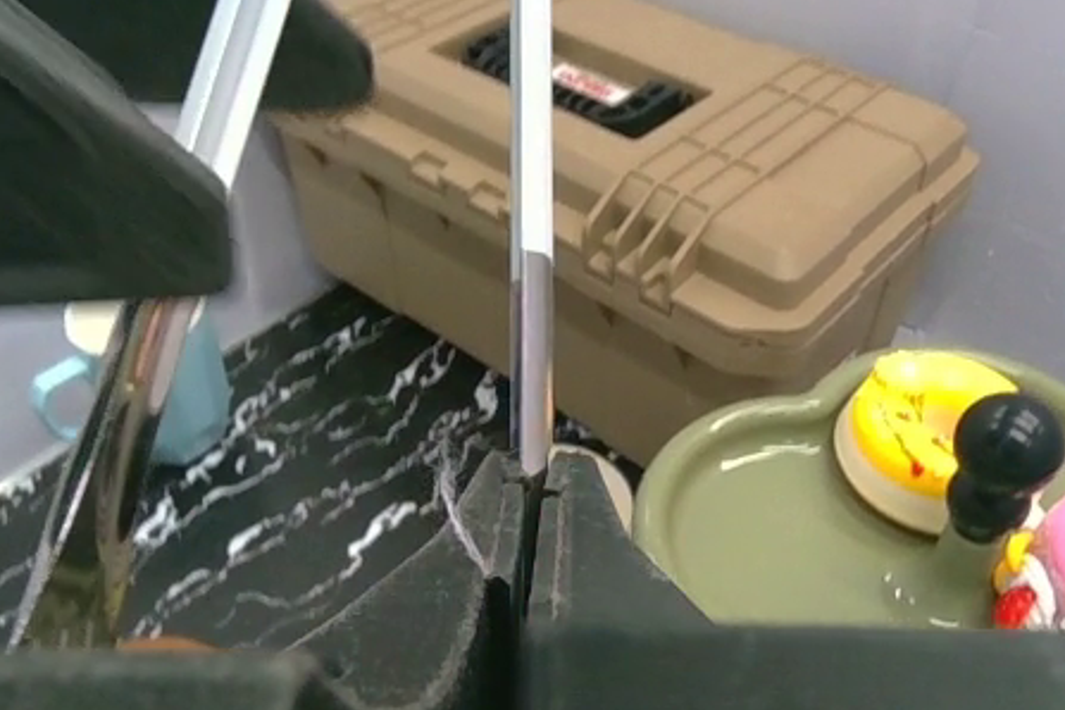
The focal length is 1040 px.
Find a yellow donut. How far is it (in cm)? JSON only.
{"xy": [923, 384], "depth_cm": 34.5}
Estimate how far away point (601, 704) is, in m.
0.032
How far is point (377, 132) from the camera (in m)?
0.633
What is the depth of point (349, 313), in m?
0.794
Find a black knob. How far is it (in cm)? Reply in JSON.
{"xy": [1009, 427], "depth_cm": 27.4}
